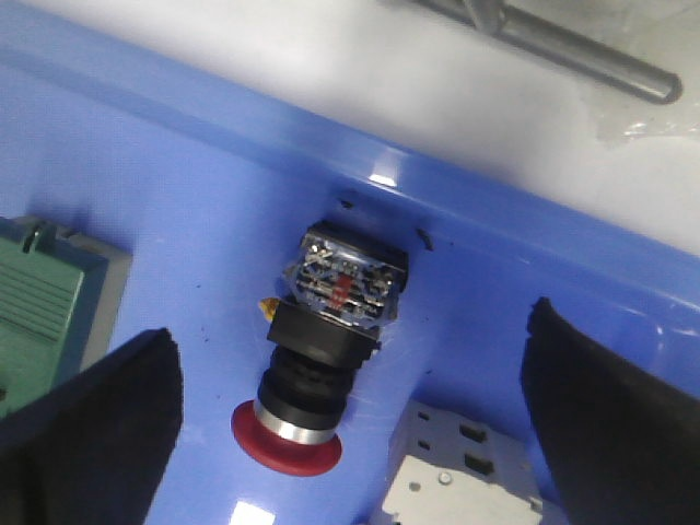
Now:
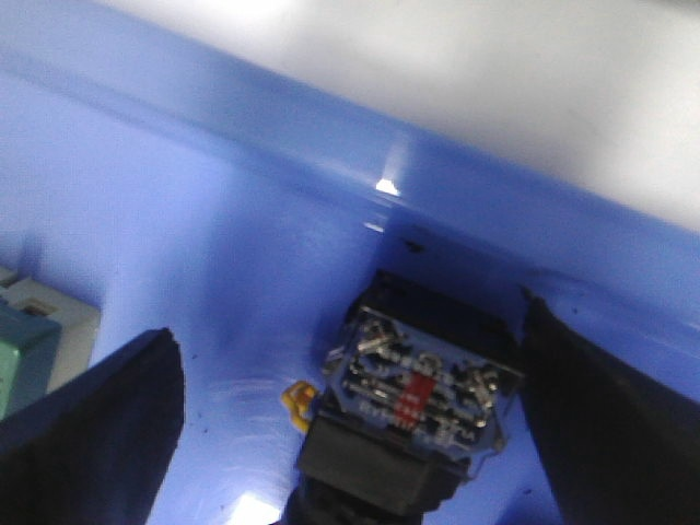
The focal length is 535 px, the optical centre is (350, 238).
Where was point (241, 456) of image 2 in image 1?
[231, 358]
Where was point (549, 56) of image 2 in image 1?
[429, 78]
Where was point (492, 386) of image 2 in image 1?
[389, 282]
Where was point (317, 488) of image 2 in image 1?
[281, 354]
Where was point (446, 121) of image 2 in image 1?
[365, 120]
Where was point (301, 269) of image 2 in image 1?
[272, 222]
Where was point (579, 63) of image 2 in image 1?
[447, 83]
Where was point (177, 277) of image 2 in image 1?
[187, 230]
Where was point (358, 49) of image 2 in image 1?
[307, 74]
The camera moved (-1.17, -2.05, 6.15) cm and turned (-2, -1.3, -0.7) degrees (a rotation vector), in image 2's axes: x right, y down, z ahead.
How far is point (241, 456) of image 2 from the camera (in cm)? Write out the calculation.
In image 1: (231, 358)
Lens distortion: small
With the camera's turn undone = (231, 358) rotated by (2, 1.3, 0.7) degrees = (243, 337)
Shift in y = 337 - 456 = -119 px
Pixels from centre = 337 - 238 = 99 px
Depth = (focal length · move down - pixels from centre · move ahead) / shift = (535 · (-2.05) - 99 · 6.15) / (-119) = (-1096.75 - 608.85) / (-119) = -1705.6 / (-119) = 14.3 cm
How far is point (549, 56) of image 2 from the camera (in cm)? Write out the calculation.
In image 1: (429, 78)
Lens distortion: small
With the camera's turn undone = (429, 78) rotated by (2, 1.3, 0.7) degrees = (444, 58)
Shift in x = 444 - 549 = -105 px
Pixels from centre = 444 - 350 = 94 px
Depth = (focal length · move right - pixels from centre · move ahead) / shift = (535 · (-1.17) - 94 · 6.15) / (-105) = (-625.95 - 578.1) / (-105) = -1204.05 / (-105) = 11.5 cm
